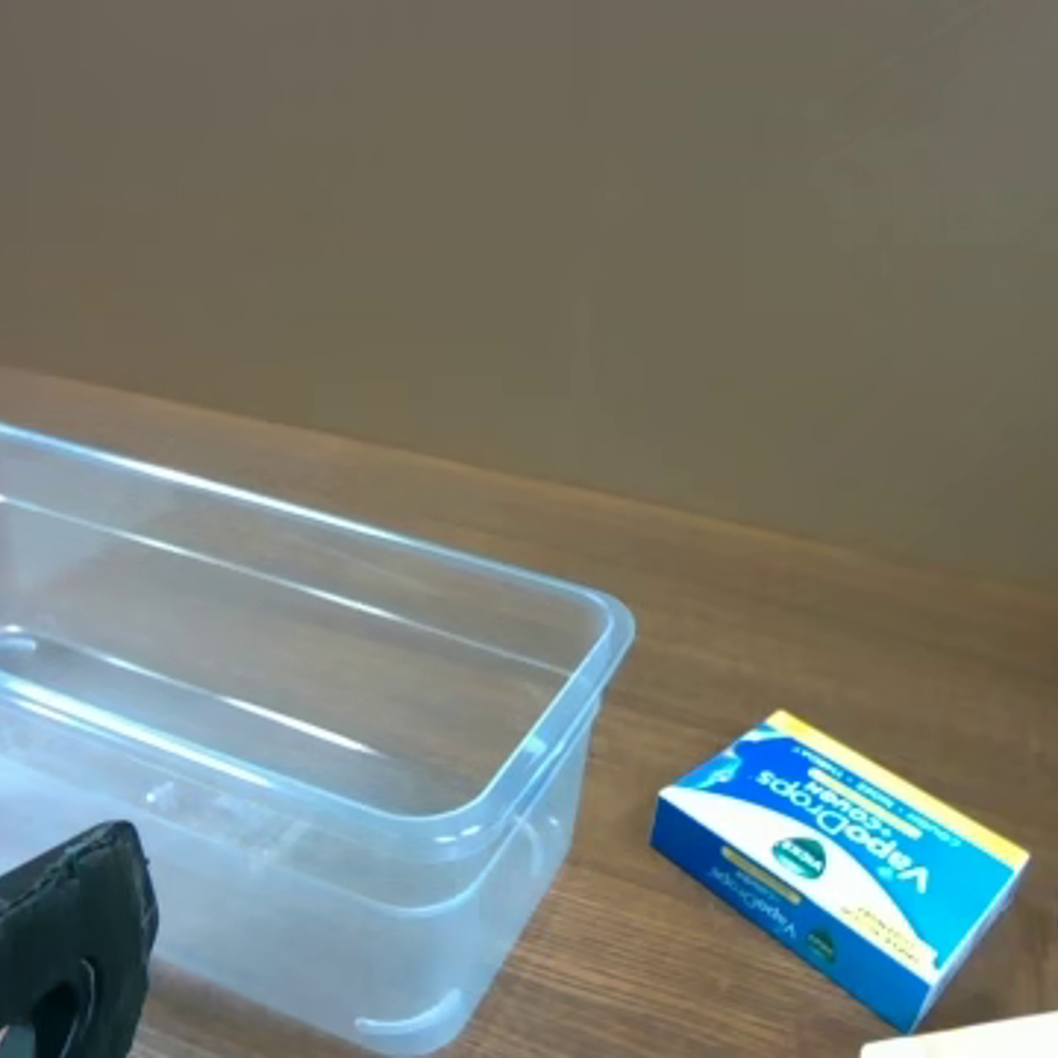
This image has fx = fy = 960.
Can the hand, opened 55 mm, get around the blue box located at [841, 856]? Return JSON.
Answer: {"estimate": false}
